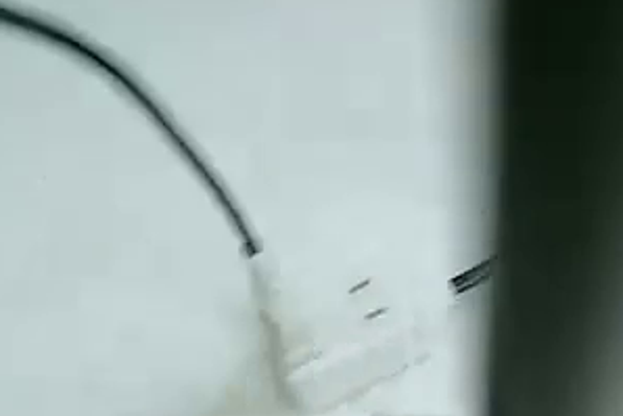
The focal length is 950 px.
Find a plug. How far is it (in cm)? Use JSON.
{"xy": [343, 337], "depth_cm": 29.0}
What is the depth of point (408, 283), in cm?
30.0
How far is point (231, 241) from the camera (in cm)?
32.5
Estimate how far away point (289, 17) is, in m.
0.394
